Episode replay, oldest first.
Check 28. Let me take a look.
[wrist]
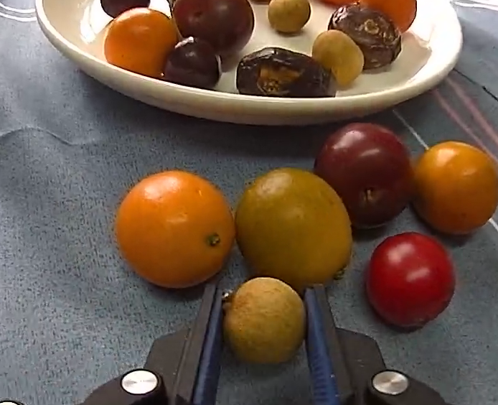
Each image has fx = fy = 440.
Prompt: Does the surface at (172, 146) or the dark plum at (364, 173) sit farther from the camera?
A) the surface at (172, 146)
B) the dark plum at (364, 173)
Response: A

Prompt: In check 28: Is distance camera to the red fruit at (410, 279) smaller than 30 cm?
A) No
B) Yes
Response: B

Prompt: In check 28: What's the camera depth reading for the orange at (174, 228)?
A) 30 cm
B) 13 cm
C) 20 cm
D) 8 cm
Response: B

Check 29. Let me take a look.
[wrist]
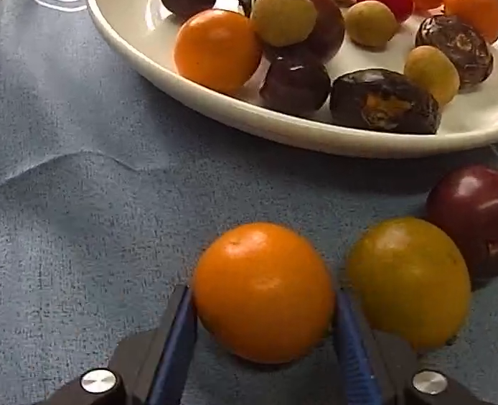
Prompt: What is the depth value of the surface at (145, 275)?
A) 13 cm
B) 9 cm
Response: A

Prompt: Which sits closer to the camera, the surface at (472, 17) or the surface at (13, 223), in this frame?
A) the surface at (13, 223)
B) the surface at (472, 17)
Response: A

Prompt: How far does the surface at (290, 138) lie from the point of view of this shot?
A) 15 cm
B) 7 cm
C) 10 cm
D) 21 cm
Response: A

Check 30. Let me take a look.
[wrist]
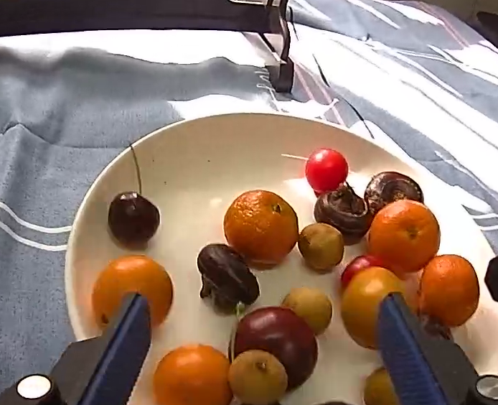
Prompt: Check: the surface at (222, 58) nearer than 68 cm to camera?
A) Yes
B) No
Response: A

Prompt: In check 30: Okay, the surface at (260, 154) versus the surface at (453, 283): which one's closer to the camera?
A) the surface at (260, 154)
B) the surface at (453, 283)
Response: B

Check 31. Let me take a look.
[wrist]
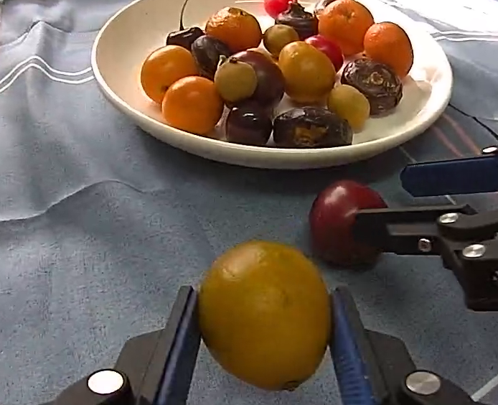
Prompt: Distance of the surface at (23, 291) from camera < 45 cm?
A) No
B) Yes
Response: B

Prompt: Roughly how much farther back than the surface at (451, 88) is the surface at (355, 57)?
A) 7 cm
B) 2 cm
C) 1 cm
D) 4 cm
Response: A

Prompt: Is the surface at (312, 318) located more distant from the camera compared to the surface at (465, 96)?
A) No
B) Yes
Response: A

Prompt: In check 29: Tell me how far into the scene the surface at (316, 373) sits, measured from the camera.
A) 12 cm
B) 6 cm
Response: A

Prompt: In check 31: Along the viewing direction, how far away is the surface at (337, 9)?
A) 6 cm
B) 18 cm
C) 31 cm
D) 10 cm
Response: C

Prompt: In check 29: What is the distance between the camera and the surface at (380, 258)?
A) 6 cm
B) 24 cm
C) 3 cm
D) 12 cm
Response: D

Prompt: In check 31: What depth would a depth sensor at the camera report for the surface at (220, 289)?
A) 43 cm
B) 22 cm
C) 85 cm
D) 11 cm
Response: D

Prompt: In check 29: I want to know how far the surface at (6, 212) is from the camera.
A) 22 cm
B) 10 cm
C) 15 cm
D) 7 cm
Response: C

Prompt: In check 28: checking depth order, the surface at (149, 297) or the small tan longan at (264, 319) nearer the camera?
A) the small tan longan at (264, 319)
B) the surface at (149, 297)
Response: A

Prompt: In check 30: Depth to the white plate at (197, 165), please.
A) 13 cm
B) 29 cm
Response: B

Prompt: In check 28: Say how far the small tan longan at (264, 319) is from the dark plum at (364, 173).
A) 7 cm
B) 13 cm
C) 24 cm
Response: A

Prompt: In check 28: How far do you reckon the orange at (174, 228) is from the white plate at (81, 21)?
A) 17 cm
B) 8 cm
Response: A

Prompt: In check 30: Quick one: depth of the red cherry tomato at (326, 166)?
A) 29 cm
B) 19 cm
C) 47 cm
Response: A

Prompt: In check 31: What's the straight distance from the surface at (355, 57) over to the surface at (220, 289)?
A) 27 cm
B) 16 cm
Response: A

